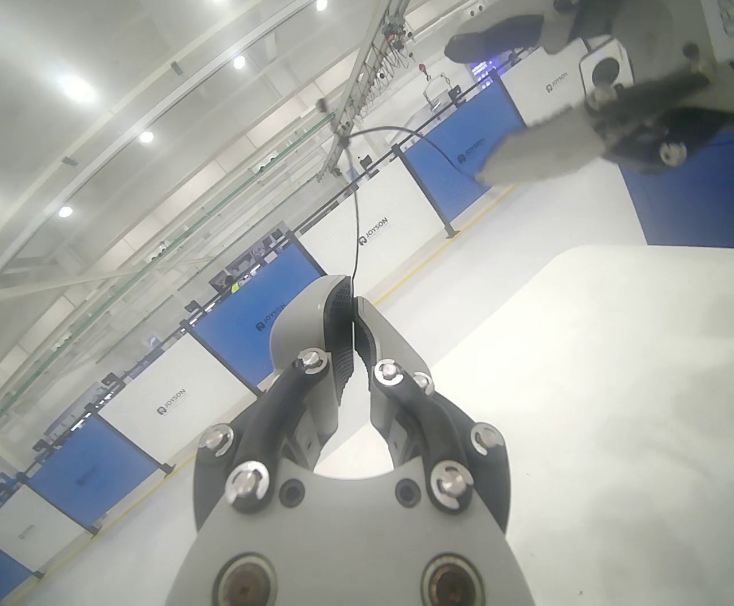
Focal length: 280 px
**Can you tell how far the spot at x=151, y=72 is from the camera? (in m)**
2.959 meters

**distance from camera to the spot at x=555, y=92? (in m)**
2.990 meters

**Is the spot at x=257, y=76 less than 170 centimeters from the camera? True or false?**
false

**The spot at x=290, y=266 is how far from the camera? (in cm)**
297.2 centimeters

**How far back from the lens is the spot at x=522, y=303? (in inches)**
20.4 inches

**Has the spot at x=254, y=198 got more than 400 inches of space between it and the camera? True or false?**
false

